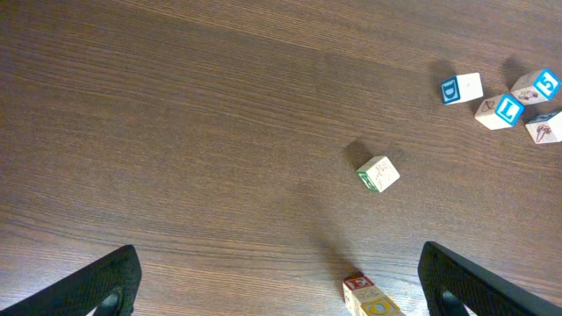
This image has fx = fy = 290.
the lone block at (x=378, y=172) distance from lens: 321 mm
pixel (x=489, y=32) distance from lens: 382 mm
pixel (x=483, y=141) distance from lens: 373 mm
